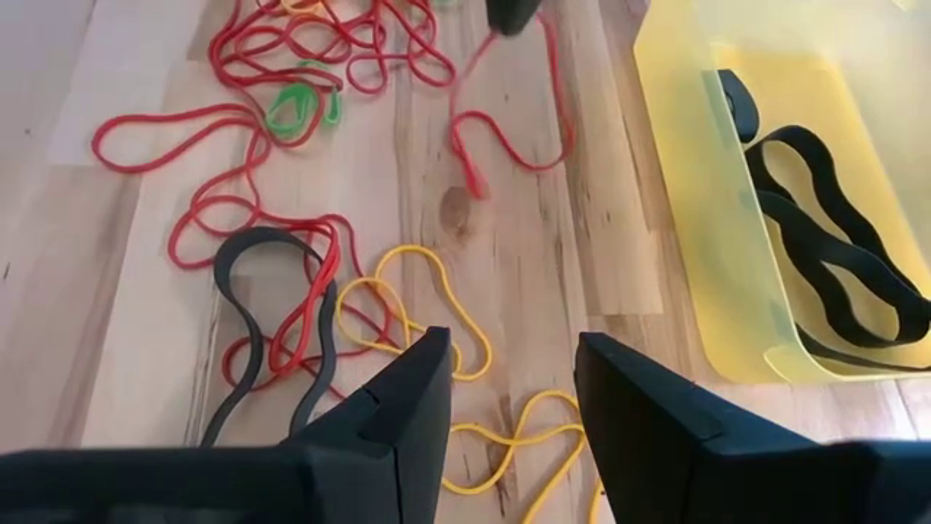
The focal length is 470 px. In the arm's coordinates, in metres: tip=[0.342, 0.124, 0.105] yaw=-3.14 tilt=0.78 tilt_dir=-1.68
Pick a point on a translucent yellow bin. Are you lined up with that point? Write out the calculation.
Translucent yellow bin: at (829, 57)
Spot straight below the gripper: (469, 405)
Gap right in the image ~ 0.266 m
Gap up in the image ~ 0.254 m
Image right, in the arm's axes = (cos(yaw), sin(yaw)) = (cos(-3.14), sin(-3.14)) = (-1.000, -0.002)
Image up, in the arm's axes = (-sin(yaw), cos(yaw)) = (0.002, -1.000)
Move = gap right * image right + gap up * image up = 0.266 * (-1.000, -0.002) + 0.254 * (0.002, -1.000) = (-0.265, -0.255) m
New position = tip + move = (0.342, 0.124) + (-0.265, -0.255) = (0.077, -0.131) m
Length of the move = sqrt((-0.265)**2 + (-0.255)**2) = 0.368 m
Lined up (within 0.02 m)? 0.368 >= 0.02, so no
